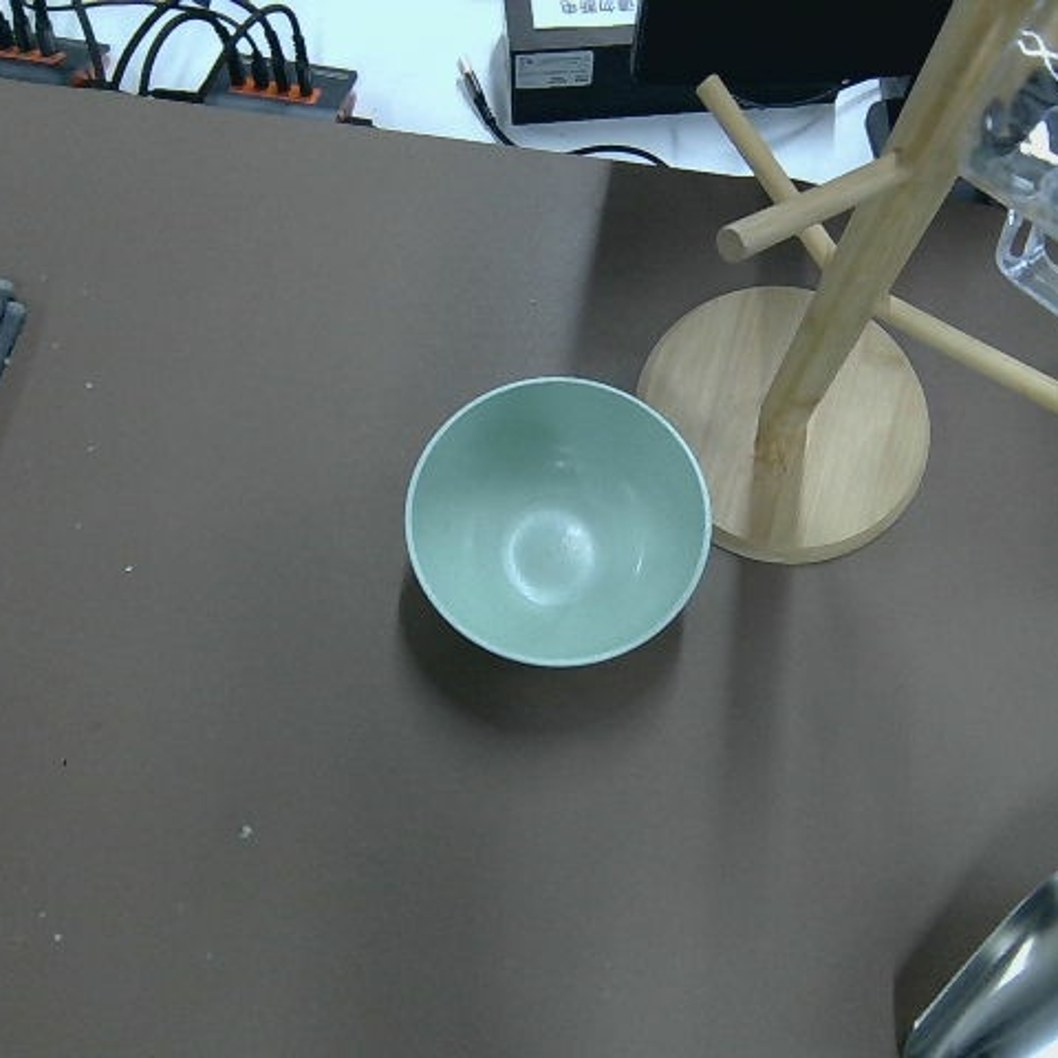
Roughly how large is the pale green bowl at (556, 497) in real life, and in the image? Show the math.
Physical size ≈ 13.4 cm
Opposite edges: (406, 521), (710, 521)
Size in pixels = 710 − 406 = 304 px
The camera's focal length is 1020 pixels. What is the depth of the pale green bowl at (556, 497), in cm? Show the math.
Distance = focal length × physical size ÷ size in pixels = 1020 × 13.4 ÷ 304 = 45.0 cm
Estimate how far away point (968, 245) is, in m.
0.566
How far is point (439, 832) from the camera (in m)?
0.458
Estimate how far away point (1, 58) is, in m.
0.651
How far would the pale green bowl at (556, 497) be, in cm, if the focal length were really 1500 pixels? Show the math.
Distance = focal length × physical size ÷ size in pixels = 1500 × 13.4 ÷ 304 = 66.1 cm
